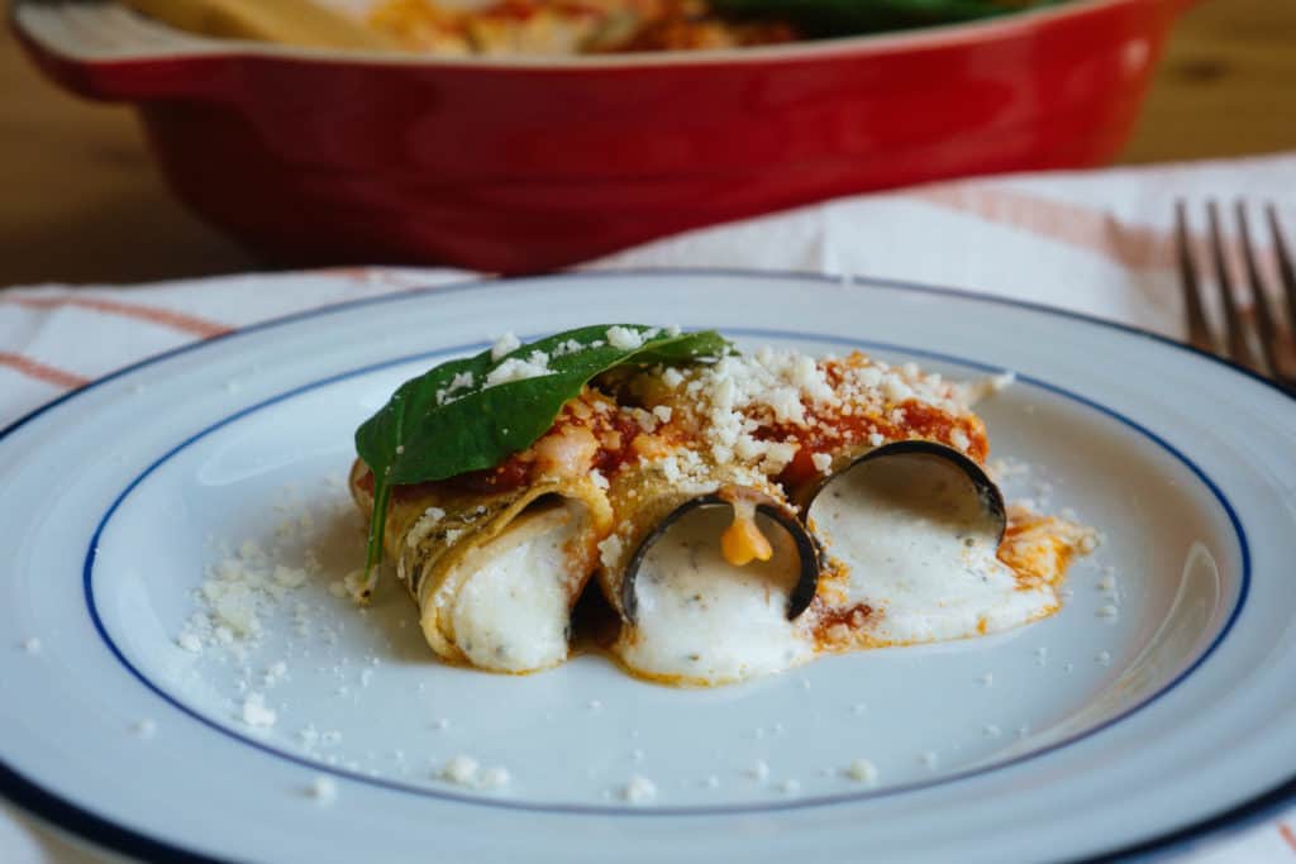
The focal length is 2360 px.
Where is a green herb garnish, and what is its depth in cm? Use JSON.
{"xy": [498, 407], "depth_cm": 41.0}
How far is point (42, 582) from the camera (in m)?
0.41
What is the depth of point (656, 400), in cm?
43.2
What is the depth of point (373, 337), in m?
0.52
